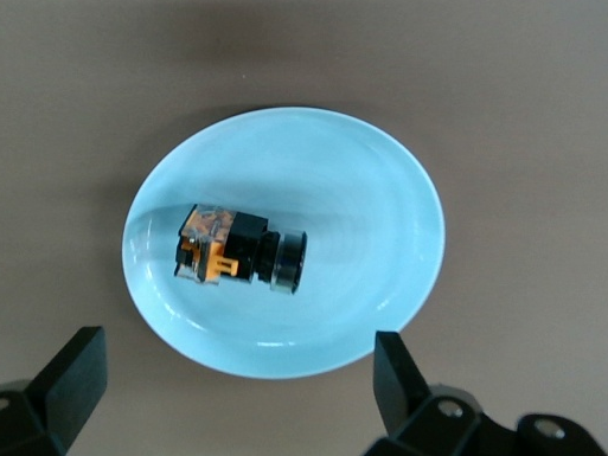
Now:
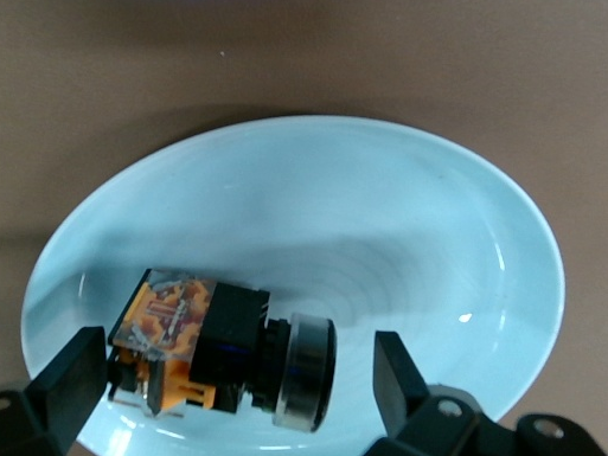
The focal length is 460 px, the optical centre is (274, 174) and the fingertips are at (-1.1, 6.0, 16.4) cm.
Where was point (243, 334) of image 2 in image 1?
[253, 234]
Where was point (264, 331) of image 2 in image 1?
[265, 235]
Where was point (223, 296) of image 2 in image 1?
[241, 217]
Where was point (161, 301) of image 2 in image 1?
[205, 219]
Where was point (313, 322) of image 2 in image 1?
[293, 233]
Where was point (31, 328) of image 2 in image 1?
[129, 235]
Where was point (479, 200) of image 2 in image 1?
[392, 165]
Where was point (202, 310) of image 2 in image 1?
[229, 223]
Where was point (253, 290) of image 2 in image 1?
[258, 216]
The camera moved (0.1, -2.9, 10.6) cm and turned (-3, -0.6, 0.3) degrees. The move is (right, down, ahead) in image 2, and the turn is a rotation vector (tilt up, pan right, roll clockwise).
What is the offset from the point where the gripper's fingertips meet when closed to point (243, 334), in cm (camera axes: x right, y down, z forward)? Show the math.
Same point in image 1: (253, 234)
Lens distortion: small
Without the rotation = (253, 234) rotated by (3, 0.6, -0.3) degrees = (258, 210)
Disparity in y = 210 - 334 = -124 px
Pixels from centre = 210 - 174 = 36 px
Depth = (focal length · move down - pixels from centre · move ahead) / disparity = (460 · (-2.9) - 36 · 10.6) / (-124) = (-1334 - 381.6) / (-124) = -1715.6 / (-124) = 13.8 cm
Right of the camera = (x - centre x) · depth / focal length = (243 - 274) · 13.8 / 460 = -0.9 cm
Down from the camera = (y - centre y) · depth / focal length = (334 - 174) · 13.8 / 460 = 4.8 cm
Offset = (right, down, depth) - fingertips = (-0.9, 4.8, 13.8) - (-1.1, 6.0, 16.4) = (0.2, -1.2, -2.6) cm
Is that point where the fingertips would close? maybe
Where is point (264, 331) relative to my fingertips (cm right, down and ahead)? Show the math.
Same point in image 1: (265, 235)
Lens distortion: small
Without the rotation = (265, 235) rotated by (3, 0.6, -0.3) degrees = (270, 211)
Disparity in y = 211 - 331 = -120 px
Pixels from centre = 211 - 174 = 37 px
Depth = (focal length · move down - pixels from centre · move ahead) / disparity = (460 · (-2.9) - 37 · 10.6) / (-120) = (-1334 - 392.2) / (-120) = -1726.2 / (-120) = 14.4 cm
Right of the camera = (x - centre x) · depth / focal length = (264 - 274) · 14.4 / 460 = -0.3 cm
Down from the camera = (y - centre y) · depth / focal length = (331 - 174) · 14.4 / 460 = 4.9 cm
Offset = (right, down, depth) - fingertips = (-0.3, 4.9, 14.4) - (-1.1, 6.0, 16.4) = (0.8, -1.1, -2.0) cm
Is that point where the fingertips would close? maybe
